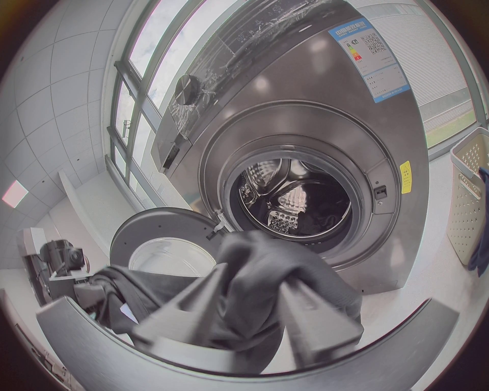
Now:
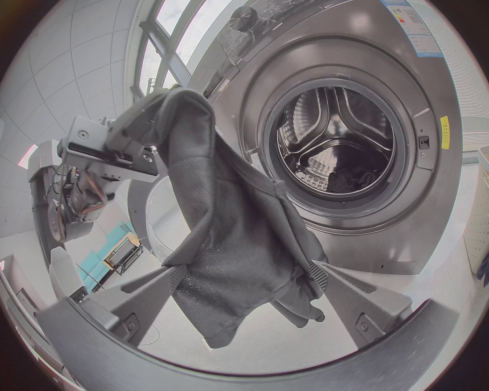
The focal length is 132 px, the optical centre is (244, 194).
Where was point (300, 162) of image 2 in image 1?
[271, 201]
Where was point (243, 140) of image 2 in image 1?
[209, 203]
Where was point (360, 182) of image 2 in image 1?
[324, 224]
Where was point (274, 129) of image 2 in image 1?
[234, 190]
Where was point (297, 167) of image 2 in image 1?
[269, 207]
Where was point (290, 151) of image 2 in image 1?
[260, 194]
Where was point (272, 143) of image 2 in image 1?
[234, 202]
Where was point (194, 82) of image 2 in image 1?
[156, 149]
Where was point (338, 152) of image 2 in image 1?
[304, 190]
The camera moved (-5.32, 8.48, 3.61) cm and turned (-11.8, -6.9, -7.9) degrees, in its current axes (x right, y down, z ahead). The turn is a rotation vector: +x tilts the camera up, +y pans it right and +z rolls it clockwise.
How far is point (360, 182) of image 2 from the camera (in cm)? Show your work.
Same point in image 1: (324, 224)
Lens distortion: too large to triangulate
Depth by eye ≈ 28.8 cm
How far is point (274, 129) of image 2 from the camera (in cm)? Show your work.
Same point in image 1: (234, 190)
Lens distortion: too large to triangulate
Depth by eye ≈ 29.3 cm
